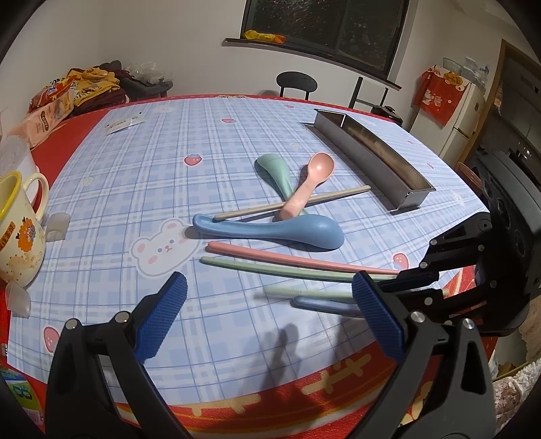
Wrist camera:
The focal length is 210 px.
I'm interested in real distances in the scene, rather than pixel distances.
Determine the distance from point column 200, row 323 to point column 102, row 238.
12.9 cm.
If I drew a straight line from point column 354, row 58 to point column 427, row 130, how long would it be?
96.2 cm.
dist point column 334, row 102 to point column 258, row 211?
158.0 cm.
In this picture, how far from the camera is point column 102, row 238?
15.4 cm.
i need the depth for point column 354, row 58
125.3 cm.
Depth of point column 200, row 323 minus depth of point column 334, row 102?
-127.1 cm.
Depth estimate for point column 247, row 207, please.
21.7 cm.
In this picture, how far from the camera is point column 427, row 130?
144.9 cm.
